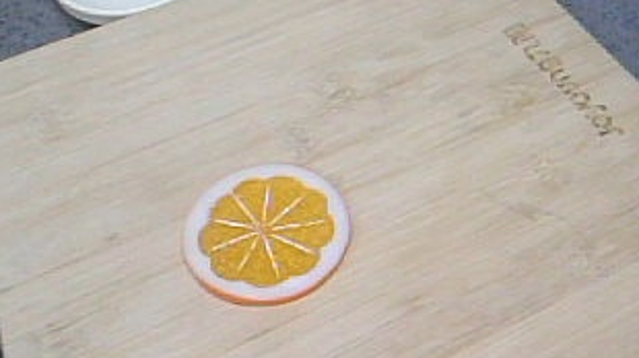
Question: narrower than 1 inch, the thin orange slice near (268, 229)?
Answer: nope

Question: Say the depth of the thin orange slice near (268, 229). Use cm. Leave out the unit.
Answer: 34.9

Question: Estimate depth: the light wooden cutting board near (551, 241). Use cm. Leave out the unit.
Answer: 34.8

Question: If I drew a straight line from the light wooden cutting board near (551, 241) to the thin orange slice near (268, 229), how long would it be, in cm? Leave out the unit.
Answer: 9.8

